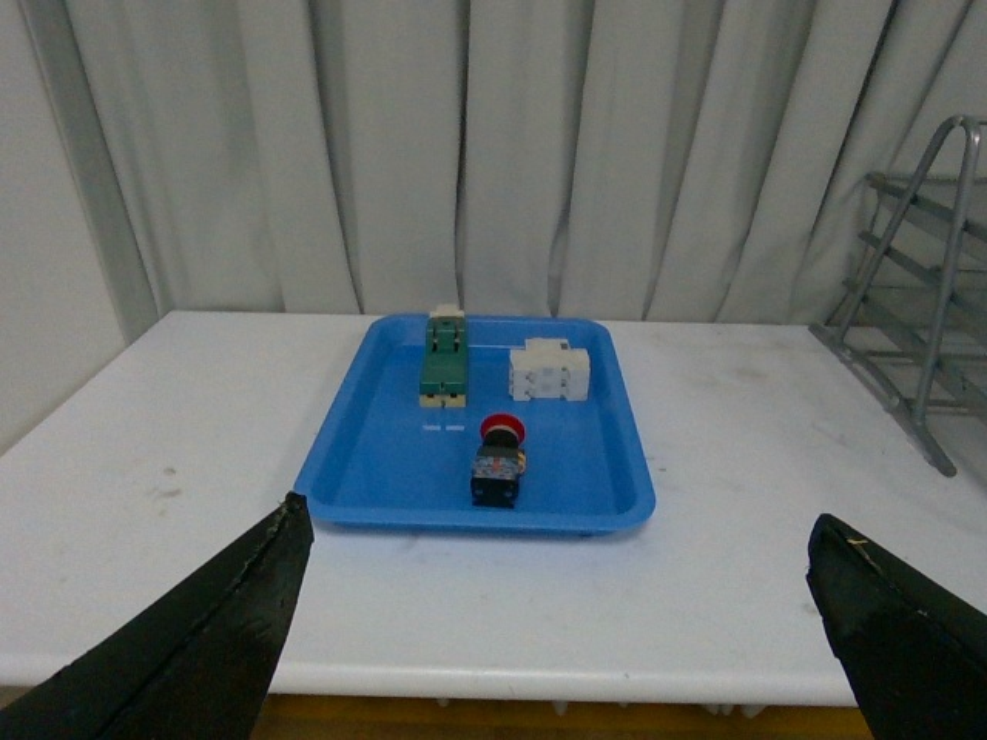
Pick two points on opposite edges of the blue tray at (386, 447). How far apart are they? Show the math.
Real size ≈ 26.4 cm
Opposite edges: (328, 416), (637, 431)
Size in the image = √((637 - 328)² + (431 - 416)²) = 309 px
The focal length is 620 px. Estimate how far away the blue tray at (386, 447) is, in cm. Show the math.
Distance from the camera = focal length × real size / size in the image = 620 × 26.4 / 309 = 53.0 cm
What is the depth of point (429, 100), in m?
0.611
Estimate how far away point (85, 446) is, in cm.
53.8
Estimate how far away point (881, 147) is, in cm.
63.1
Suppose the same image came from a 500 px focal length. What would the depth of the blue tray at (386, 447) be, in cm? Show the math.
Distance from the camera = focal length × real size / size in the image = 500 × 26.4 / 309 = 42.7 cm
